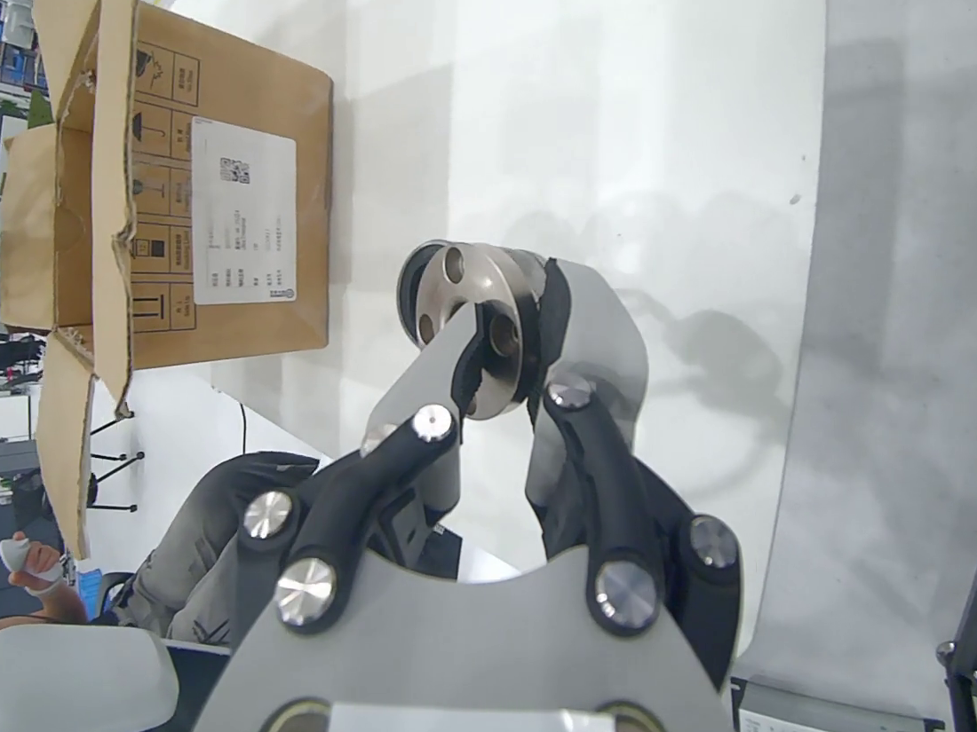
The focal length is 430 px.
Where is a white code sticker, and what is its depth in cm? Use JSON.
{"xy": [245, 240], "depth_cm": 31.0}
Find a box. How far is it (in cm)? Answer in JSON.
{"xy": [182, 161], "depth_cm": 27.6}
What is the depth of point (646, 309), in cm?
19.7
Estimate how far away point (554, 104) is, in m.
0.224
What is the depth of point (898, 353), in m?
0.141
